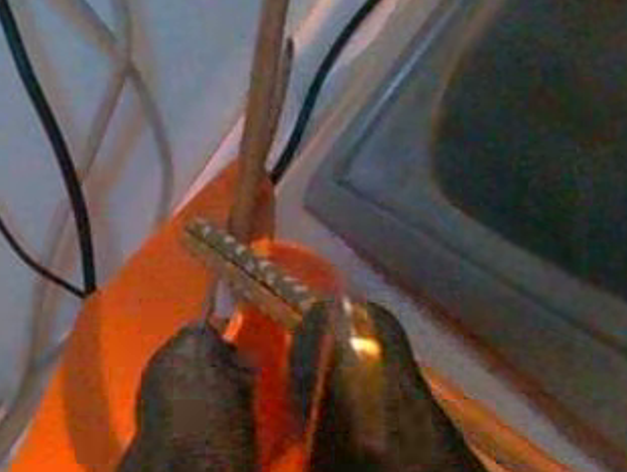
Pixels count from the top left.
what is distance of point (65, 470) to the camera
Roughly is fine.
334 mm

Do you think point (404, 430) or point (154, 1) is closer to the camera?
point (404, 430)

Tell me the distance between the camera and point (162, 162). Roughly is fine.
449 mm

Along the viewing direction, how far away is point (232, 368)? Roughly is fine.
81 mm

